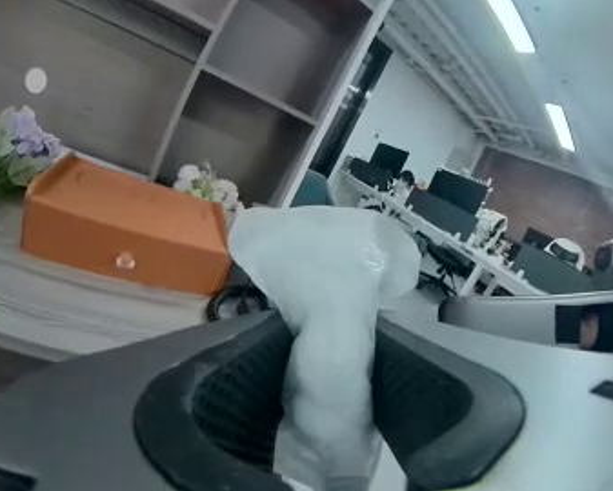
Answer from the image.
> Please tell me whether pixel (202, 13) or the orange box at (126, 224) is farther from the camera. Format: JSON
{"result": "pixel (202, 13)"}
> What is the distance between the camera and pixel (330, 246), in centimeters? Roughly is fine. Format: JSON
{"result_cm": 10}
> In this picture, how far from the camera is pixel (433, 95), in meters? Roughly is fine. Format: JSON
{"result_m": 3.58}
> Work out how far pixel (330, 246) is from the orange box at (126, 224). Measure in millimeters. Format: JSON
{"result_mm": 274}
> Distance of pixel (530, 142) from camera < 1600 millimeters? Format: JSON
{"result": false}
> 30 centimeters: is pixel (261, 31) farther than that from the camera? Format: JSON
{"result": true}
